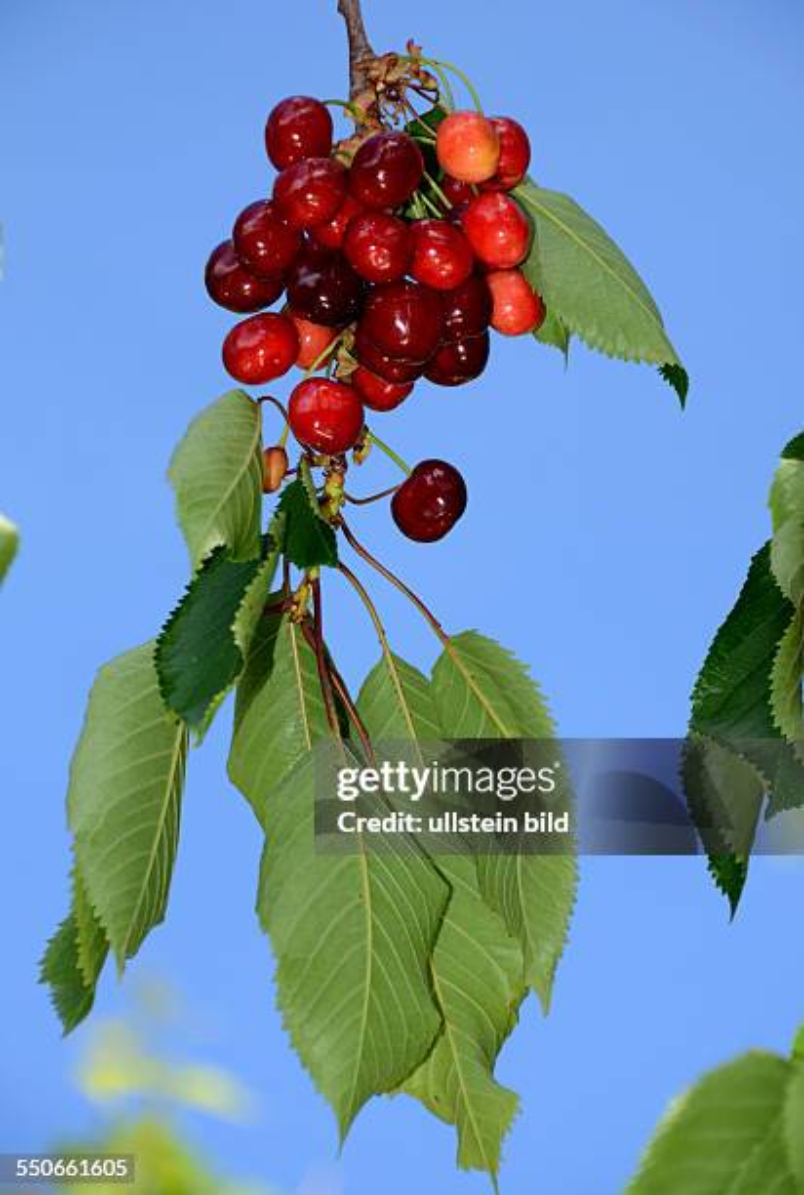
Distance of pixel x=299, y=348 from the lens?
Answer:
0.655 metres.
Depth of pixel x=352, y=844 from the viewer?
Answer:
0.636 metres.
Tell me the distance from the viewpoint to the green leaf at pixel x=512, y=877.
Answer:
0.657 metres.
